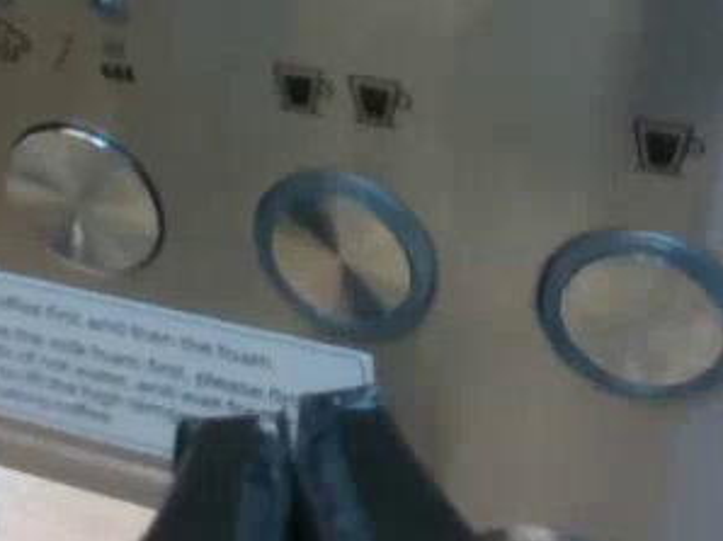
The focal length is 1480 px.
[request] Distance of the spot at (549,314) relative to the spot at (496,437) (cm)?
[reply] ~1.8 centimeters.
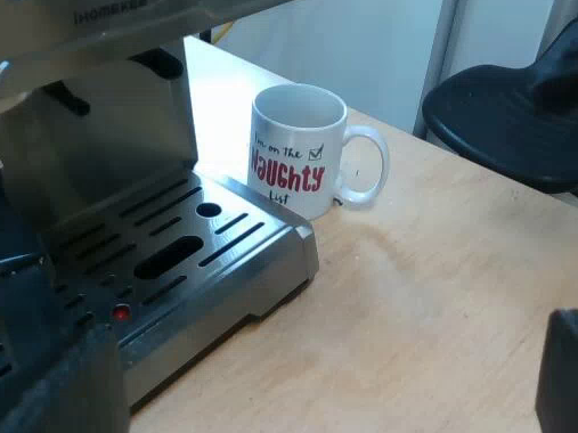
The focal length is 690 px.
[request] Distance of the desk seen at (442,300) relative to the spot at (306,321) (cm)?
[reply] ~11.4 centimeters.
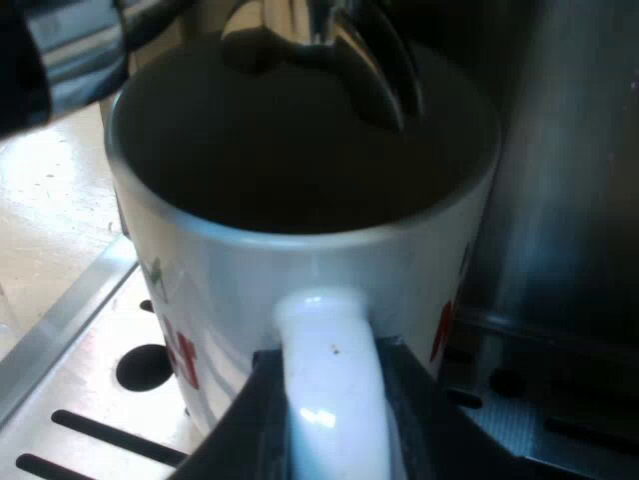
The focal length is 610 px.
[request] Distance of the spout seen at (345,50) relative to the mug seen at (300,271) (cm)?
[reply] ~4.5 centimeters.
